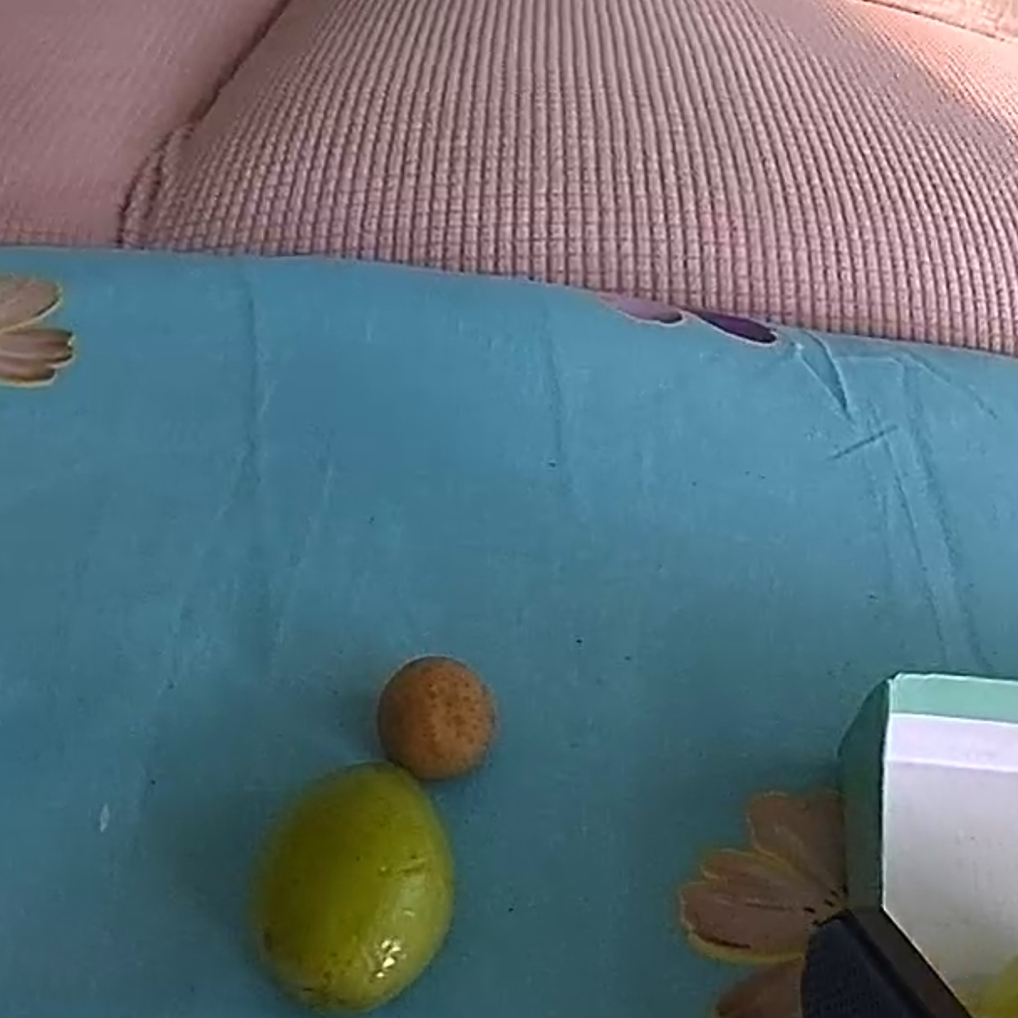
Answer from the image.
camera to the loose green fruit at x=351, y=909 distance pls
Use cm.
18.0
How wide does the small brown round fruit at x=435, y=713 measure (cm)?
2.5
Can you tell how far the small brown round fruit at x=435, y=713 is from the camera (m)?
0.216
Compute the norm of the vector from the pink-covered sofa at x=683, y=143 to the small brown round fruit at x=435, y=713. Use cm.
31.8
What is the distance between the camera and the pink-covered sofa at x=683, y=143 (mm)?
404
